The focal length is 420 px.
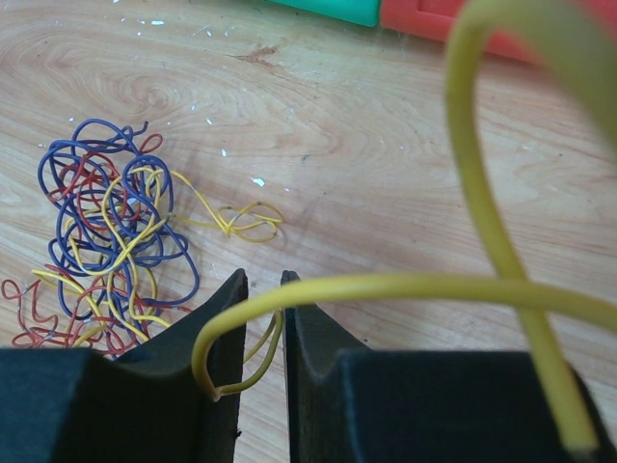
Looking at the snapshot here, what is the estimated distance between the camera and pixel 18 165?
0.813 feet

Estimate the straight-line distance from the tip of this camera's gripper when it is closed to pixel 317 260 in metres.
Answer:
0.048

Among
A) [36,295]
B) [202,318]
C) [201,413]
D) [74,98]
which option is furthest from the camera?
[74,98]

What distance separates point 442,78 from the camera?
19.4cm

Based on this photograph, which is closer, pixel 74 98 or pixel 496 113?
pixel 496 113

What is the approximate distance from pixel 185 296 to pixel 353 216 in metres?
0.092

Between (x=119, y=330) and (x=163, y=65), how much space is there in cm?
15.1

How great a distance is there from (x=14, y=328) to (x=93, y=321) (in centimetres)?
5.6

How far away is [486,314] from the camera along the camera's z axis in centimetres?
17.1

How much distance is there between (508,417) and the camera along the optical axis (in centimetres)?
3.2

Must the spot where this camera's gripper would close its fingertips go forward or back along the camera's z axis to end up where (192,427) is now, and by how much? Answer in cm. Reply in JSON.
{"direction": "back", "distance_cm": 9.0}

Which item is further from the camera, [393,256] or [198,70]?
[198,70]

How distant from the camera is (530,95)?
184mm

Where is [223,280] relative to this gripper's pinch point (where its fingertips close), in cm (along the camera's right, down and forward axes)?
(-2.7, 0.5, 5.2)

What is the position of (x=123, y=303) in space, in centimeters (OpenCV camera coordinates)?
(-9.4, 3.7, 20.6)

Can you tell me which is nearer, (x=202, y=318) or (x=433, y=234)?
(x=202, y=318)

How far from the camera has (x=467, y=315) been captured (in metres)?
0.173

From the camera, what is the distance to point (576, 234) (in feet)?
0.556

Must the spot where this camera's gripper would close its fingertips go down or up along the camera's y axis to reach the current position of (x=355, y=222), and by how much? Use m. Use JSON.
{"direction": "up", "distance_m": 0.023}

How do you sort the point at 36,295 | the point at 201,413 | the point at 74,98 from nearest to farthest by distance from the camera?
the point at 201,413, the point at 36,295, the point at 74,98

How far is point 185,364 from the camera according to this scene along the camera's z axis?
67 mm

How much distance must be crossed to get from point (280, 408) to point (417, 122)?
0.469 feet

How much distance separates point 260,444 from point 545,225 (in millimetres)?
152

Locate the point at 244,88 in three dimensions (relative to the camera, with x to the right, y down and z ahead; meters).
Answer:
(-0.034, -0.076, 0.219)

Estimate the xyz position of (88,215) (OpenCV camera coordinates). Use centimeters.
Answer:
(-11.4, -0.8, 20.7)

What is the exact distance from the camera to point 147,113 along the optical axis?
231 millimetres

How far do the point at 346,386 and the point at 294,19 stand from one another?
225 mm
